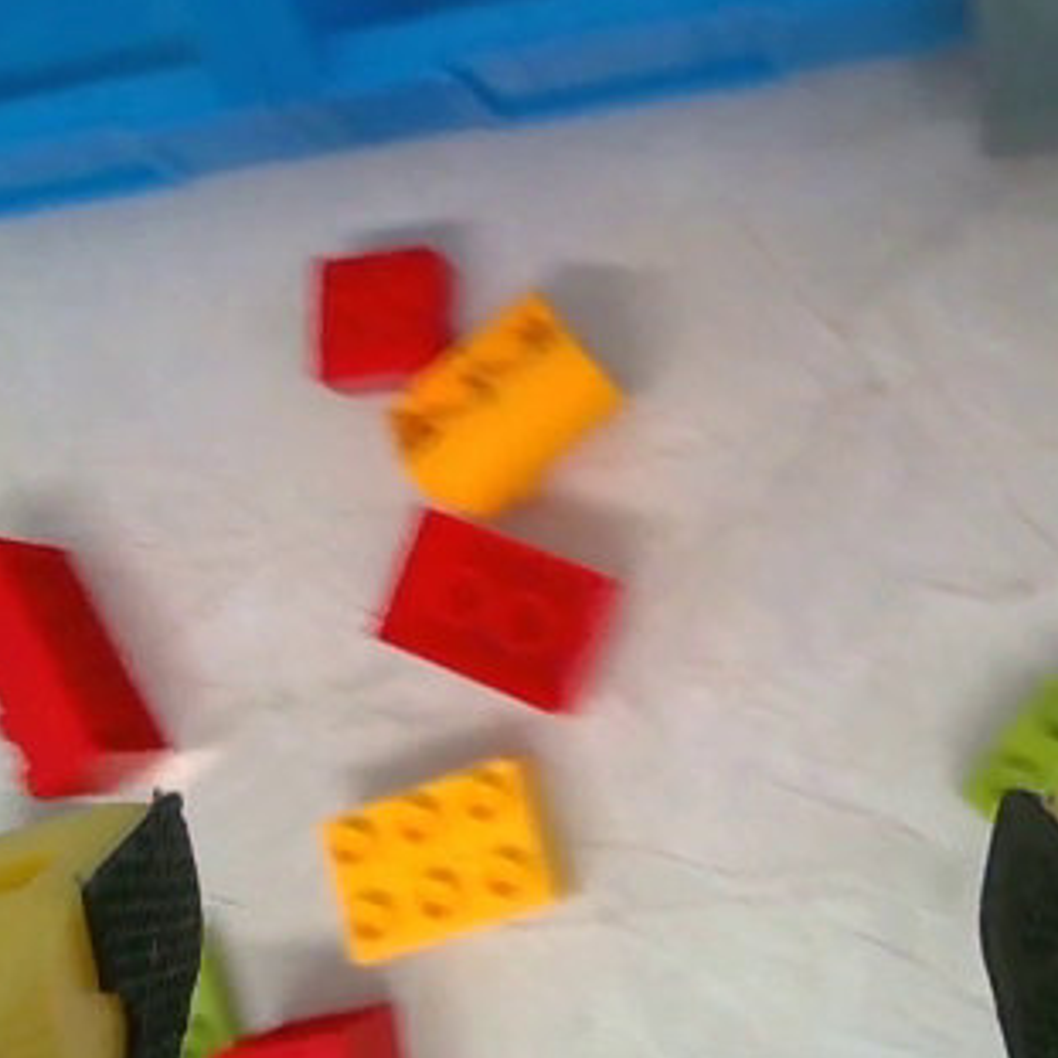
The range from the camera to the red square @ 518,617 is 29.3 cm.
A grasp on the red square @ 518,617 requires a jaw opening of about 3.2 cm.
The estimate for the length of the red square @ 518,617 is 4.8 cm.
